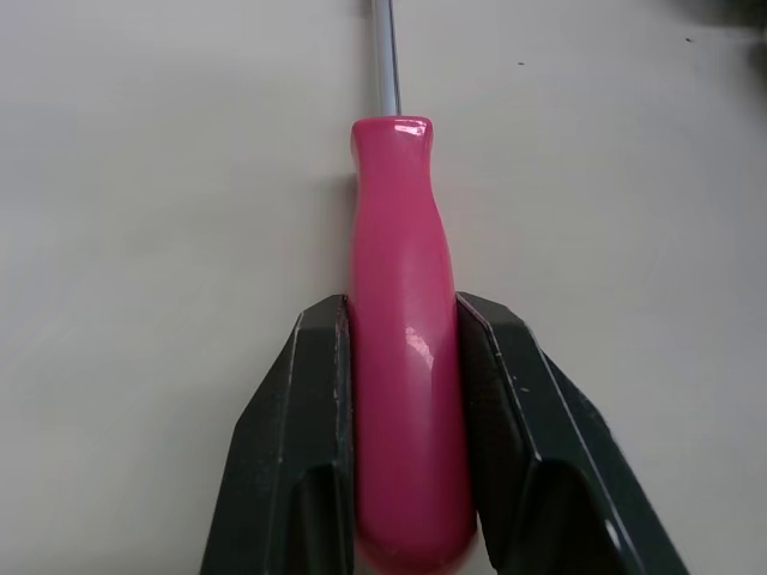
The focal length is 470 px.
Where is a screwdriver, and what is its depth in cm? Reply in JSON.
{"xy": [414, 514], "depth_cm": 6.9}
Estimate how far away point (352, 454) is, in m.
0.071
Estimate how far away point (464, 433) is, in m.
0.076
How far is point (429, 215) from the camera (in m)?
0.097
